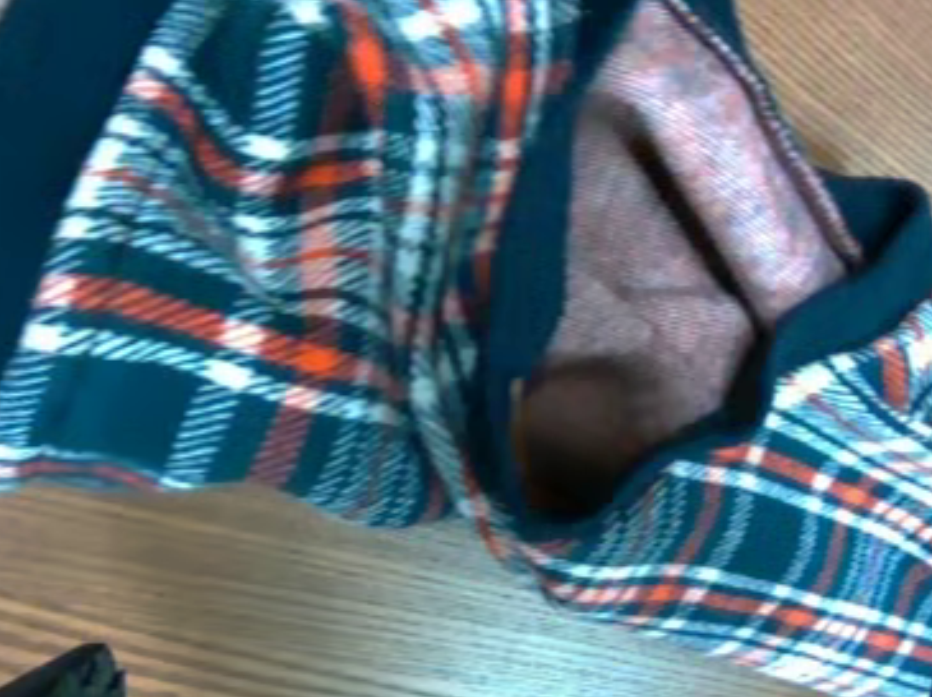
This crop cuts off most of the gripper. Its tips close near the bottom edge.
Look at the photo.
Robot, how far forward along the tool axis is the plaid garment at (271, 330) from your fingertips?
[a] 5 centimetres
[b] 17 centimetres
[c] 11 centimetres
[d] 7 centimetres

[d] 7 centimetres

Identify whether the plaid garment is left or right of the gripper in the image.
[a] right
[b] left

[b] left

